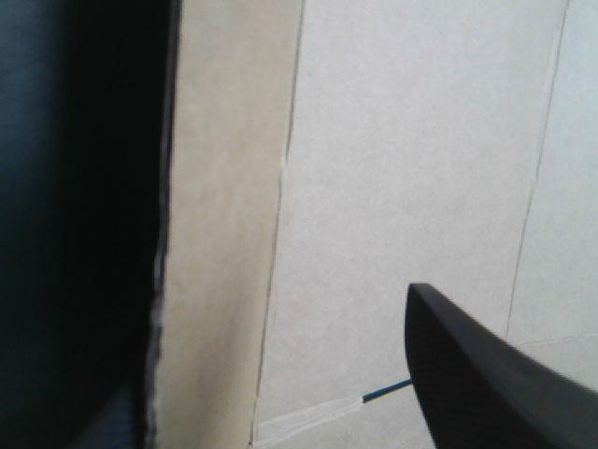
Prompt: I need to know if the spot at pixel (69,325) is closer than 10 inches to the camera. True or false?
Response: True

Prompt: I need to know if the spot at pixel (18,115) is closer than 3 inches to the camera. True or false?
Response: False

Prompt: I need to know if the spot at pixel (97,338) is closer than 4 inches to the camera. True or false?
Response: False

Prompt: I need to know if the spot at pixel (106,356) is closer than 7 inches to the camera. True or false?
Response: True

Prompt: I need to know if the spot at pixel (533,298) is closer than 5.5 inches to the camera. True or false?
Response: False

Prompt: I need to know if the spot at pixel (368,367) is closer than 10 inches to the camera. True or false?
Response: True

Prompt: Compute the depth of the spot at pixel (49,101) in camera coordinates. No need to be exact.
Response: The spot at pixel (49,101) is at a depth of 5 inches.

